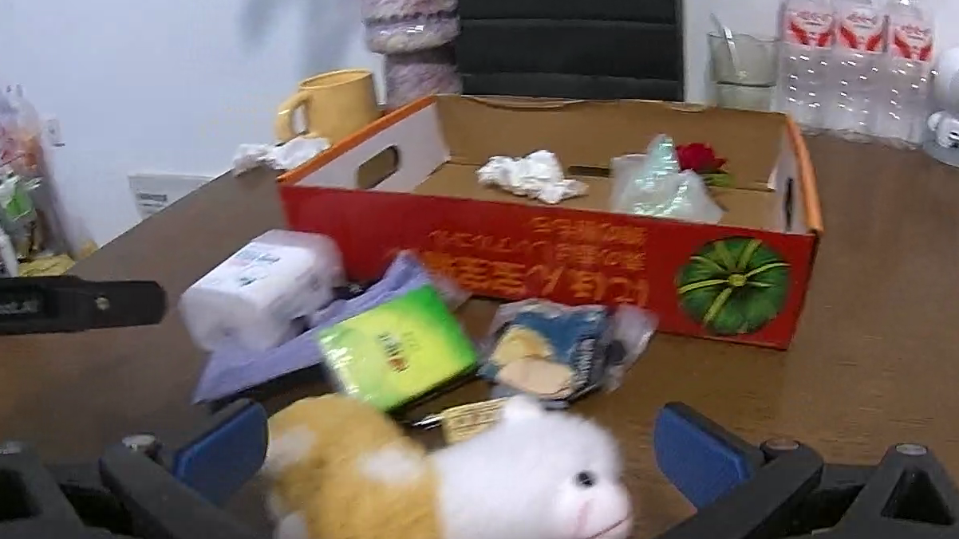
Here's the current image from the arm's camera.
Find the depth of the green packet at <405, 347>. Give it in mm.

around 284 mm

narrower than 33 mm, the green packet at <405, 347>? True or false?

false

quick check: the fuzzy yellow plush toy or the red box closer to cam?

the fuzzy yellow plush toy

